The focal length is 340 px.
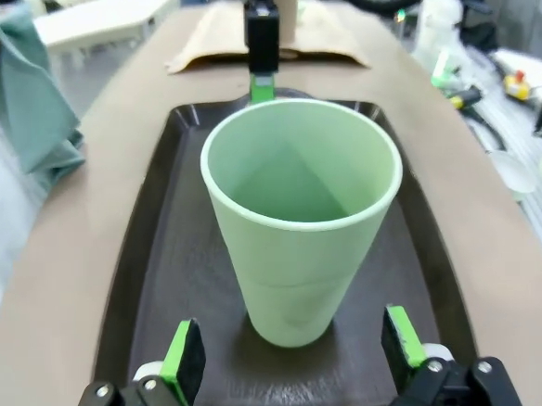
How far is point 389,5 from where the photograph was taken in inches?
11.07

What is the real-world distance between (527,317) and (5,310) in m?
0.521

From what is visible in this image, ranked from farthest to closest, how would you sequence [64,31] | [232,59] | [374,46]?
[64,31] > [374,46] > [232,59]

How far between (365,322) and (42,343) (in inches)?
11.21

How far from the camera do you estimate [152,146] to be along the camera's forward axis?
1.379 feet

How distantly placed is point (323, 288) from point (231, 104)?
0.339 meters

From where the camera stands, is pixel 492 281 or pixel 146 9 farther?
pixel 146 9

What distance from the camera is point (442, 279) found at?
262 millimetres

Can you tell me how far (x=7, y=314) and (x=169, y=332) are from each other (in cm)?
18.2

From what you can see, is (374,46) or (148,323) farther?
(374,46)

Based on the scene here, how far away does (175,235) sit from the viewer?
1.041 feet

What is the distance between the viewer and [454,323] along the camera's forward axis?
23.3 centimetres

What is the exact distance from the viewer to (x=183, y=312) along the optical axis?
26.2cm

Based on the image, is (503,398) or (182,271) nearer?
(503,398)

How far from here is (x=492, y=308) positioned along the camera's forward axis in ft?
0.849

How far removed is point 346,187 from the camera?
0.633ft

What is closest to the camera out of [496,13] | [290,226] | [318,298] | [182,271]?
[290,226]

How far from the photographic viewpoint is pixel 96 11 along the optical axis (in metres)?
1.130

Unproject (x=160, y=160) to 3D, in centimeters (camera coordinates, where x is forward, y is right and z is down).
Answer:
(37.3, -12.8, -4.9)

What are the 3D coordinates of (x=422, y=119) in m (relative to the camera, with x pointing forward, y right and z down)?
(0.468, 0.231, -0.128)

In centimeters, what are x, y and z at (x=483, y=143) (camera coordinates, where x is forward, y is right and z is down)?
(66.9, 49.3, -14.0)

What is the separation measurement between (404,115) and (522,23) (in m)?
3.846

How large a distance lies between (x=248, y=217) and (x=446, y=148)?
0.397 metres
